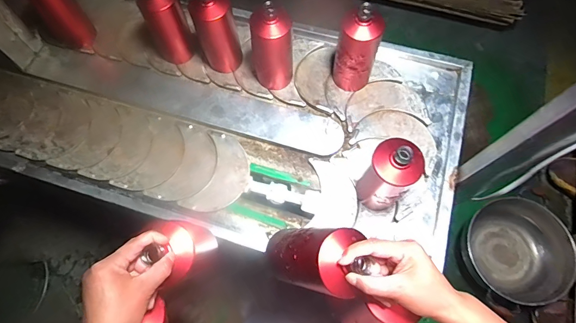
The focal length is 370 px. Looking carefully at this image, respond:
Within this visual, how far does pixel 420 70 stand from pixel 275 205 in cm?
45.9

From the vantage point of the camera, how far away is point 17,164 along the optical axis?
2.540ft

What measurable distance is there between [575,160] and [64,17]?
1.72 m

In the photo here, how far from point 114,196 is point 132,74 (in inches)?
11.75

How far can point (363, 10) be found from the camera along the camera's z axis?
2.190 ft

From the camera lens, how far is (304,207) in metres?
0.76

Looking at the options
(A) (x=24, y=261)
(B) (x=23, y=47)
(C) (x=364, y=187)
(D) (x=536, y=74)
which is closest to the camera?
(C) (x=364, y=187)

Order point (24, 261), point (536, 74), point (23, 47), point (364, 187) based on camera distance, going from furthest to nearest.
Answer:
point (536, 74)
point (24, 261)
point (23, 47)
point (364, 187)

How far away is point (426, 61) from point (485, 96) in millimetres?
983

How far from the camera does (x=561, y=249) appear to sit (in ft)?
4.06

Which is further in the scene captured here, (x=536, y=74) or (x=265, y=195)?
(x=536, y=74)

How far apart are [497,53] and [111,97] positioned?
5.229 feet

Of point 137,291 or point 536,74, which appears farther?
point 536,74

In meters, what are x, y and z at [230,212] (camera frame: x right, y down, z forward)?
(-0.117, 0.104, 0.759)

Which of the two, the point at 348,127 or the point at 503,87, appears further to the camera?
the point at 503,87

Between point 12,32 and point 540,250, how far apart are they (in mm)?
1619

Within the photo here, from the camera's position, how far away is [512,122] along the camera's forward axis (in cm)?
166.2

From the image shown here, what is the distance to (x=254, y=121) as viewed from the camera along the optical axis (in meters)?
0.80

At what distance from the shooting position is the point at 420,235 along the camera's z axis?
730 mm

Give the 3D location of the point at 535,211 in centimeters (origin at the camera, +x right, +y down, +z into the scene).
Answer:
(81.0, 16.5, 124.8)

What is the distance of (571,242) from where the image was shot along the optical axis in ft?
4.01

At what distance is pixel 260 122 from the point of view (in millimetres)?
800

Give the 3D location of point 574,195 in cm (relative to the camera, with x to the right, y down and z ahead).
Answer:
(104.5, 12.2, 139.0)
